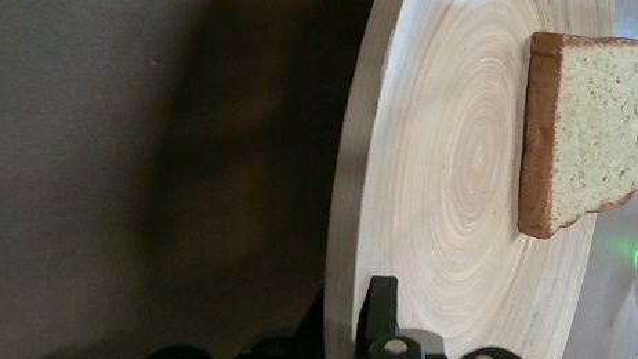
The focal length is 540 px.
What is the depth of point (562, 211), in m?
0.306
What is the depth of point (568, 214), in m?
0.310
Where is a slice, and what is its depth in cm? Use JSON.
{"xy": [593, 131], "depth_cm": 31.3}
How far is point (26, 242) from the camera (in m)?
0.109
